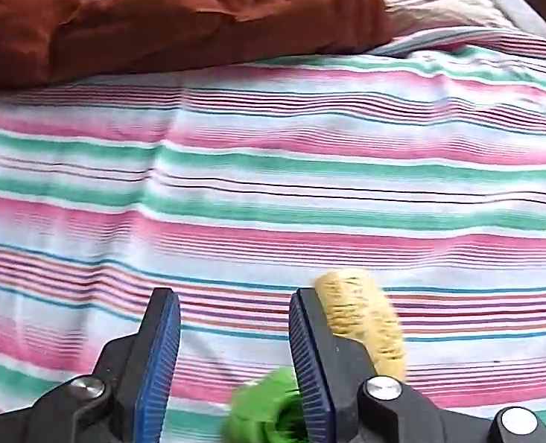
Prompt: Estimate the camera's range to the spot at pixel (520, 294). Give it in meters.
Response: Somewhere near 0.247 m.

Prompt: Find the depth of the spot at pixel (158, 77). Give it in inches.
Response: Approximately 15.0 in.

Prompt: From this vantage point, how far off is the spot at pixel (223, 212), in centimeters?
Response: It's 28.6 cm away.

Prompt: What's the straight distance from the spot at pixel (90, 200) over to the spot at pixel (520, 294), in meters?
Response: I'd say 0.281 m.

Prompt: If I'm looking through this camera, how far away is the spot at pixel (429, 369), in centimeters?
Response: Depth: 21.9 cm.

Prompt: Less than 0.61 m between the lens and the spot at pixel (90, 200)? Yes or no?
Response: Yes.

